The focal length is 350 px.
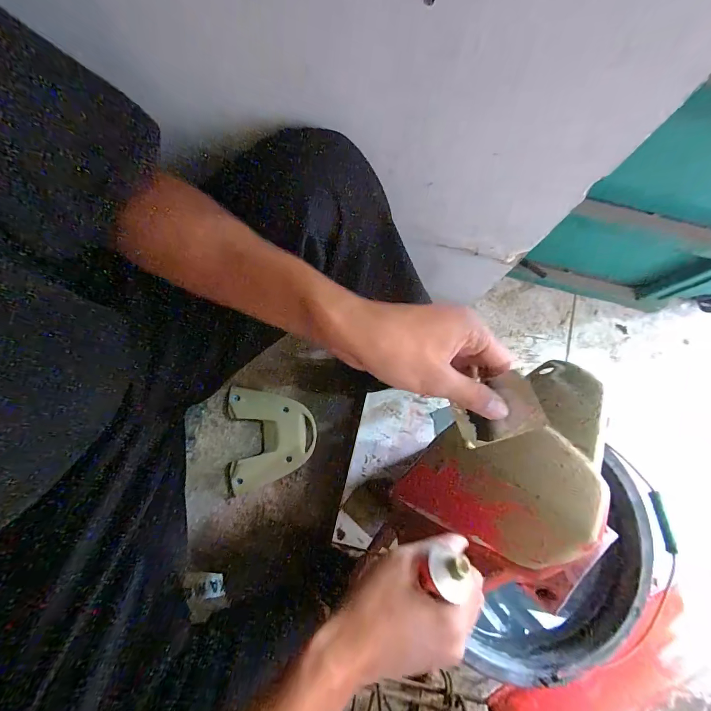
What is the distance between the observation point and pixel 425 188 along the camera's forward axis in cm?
34.4

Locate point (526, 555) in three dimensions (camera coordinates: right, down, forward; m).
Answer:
(0.146, 0.171, 0.300)

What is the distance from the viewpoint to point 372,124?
0.942 feet

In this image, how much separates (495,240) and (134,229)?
1.201 feet

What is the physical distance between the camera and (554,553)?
290 mm

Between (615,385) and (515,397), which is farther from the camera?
(615,385)

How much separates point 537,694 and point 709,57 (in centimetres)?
66.0

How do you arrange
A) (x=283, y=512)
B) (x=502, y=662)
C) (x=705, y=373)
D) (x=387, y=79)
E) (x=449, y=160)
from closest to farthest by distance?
(x=387, y=79) → (x=449, y=160) → (x=502, y=662) → (x=283, y=512) → (x=705, y=373)

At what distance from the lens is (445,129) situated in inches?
10.92

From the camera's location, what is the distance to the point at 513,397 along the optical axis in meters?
0.252

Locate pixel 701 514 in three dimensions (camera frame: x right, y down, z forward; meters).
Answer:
(0.703, 0.323, 0.714)

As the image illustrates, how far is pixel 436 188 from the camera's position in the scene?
0.343 m

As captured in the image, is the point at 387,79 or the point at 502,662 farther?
the point at 502,662

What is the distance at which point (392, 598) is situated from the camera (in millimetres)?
251

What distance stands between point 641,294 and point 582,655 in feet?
2.133

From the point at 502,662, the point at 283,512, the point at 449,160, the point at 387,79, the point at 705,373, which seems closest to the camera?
the point at 387,79

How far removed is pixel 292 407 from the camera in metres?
0.741

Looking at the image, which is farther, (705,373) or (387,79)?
(705,373)

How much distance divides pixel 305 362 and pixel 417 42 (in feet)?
1.945

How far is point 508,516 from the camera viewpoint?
0.325m

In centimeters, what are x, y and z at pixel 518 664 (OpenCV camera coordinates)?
(19.9, 37.7, 42.8)

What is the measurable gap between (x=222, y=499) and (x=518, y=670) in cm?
55.2

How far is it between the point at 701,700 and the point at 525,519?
73.1 centimetres
